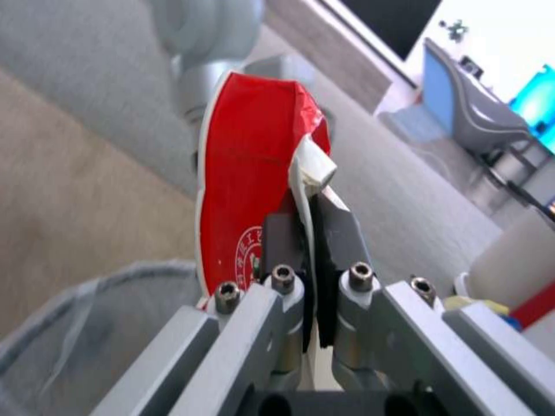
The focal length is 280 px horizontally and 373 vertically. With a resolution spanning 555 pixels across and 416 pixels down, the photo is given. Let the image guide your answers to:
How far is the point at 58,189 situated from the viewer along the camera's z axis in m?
0.637

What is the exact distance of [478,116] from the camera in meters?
2.636

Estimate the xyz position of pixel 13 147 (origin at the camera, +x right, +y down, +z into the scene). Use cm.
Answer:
(-59.9, -10.3, 63.5)

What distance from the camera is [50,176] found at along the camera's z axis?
643 millimetres

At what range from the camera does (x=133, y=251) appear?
67.0 centimetres

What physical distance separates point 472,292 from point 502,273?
0.483 ft

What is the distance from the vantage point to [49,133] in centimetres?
70.2

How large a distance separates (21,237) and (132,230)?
0.204 meters

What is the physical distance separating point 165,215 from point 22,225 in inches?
11.28

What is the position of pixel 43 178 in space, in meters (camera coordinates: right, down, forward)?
(-0.531, -0.050, 0.633)

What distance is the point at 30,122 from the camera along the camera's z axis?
0.689 meters

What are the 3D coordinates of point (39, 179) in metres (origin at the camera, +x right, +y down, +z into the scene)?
(-0.533, -0.048, 0.627)

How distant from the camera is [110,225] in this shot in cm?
66.2

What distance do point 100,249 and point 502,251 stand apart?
153.2 cm

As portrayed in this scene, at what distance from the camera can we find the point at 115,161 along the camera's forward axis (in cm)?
75.8

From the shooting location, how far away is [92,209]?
0.656 m
